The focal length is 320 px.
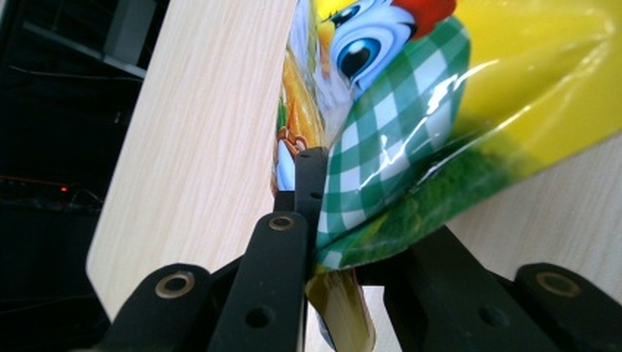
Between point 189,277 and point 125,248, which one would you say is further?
point 125,248

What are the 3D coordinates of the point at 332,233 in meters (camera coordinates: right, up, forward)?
(0.005, -0.013, 0.071)

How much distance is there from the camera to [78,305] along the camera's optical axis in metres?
1.232

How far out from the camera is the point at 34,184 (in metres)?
1.626

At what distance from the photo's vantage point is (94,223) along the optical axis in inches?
58.47

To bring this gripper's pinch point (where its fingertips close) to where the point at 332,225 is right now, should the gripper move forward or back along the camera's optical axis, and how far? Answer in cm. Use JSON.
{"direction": "back", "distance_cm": 4.2}

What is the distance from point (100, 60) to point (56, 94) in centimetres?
38.7

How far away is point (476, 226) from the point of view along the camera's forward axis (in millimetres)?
162

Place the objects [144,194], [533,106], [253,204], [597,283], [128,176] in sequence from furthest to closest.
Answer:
[128,176] → [144,194] → [253,204] → [597,283] → [533,106]

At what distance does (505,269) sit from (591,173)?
0.056 meters

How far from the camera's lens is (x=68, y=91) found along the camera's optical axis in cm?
159.4

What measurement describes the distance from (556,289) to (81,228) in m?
1.776

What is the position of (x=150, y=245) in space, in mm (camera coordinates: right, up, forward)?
(-183, -81, 364)

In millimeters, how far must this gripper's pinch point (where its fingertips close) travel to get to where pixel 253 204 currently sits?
167

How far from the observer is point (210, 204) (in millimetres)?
306

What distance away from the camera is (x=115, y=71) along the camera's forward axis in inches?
64.73

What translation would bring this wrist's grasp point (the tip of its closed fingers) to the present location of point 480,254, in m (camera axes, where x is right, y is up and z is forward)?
(0.075, -0.033, 0.046)

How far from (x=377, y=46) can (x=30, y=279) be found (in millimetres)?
1637

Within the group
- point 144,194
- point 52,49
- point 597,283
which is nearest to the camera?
point 597,283

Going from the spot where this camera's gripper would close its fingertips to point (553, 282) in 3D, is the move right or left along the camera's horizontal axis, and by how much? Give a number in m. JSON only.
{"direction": "right", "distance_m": 0.035}

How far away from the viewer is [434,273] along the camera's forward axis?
6.0 cm

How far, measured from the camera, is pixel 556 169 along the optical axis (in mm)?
145

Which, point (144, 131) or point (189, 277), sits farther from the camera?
point (144, 131)

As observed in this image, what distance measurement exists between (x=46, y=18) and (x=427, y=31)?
2063 mm

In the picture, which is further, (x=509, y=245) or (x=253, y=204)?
(x=253, y=204)

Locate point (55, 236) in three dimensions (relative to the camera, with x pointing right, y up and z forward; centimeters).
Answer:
(-109.8, -26.5, 135.9)

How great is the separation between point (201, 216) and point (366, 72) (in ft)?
0.916
